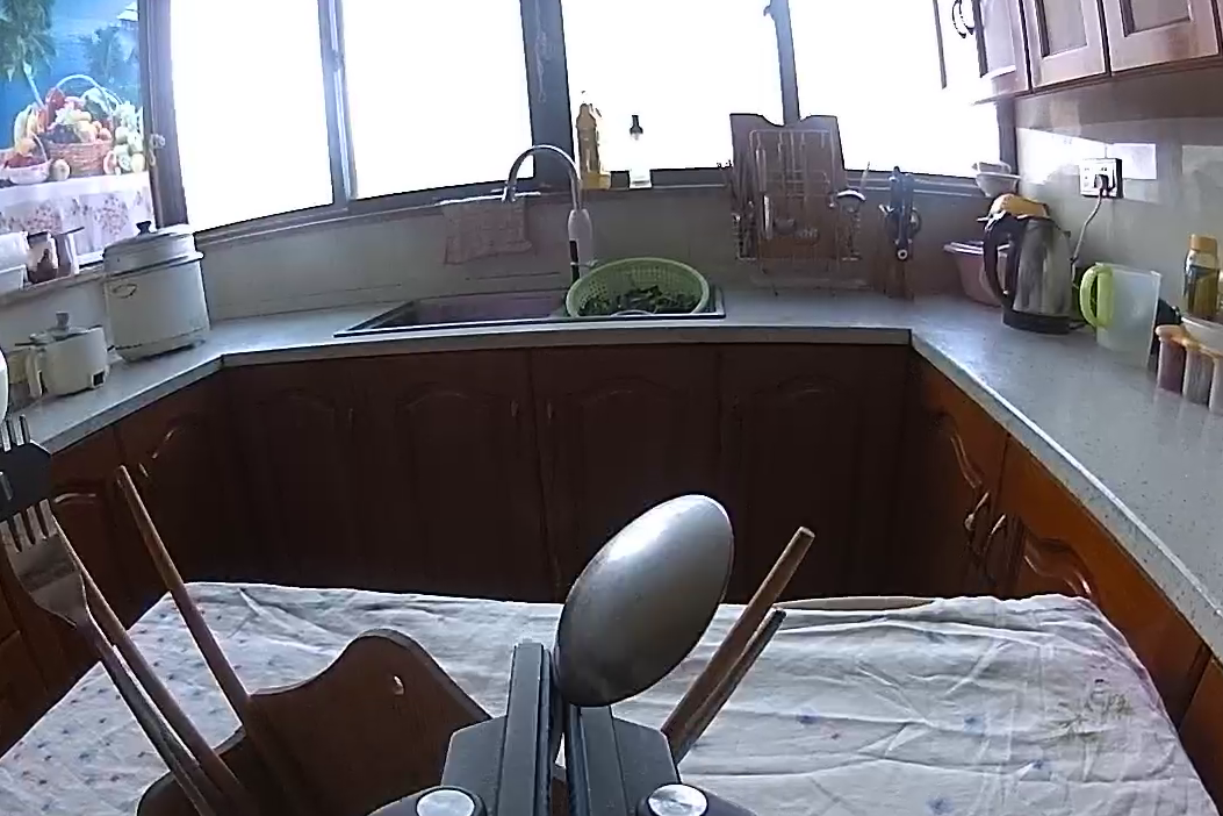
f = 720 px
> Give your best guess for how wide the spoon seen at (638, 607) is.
0.8 inches
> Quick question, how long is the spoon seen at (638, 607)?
1.6 inches
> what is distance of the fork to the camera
7.3 inches
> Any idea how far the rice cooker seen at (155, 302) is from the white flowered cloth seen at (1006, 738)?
70.3 inches
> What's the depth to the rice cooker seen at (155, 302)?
59.4 inches
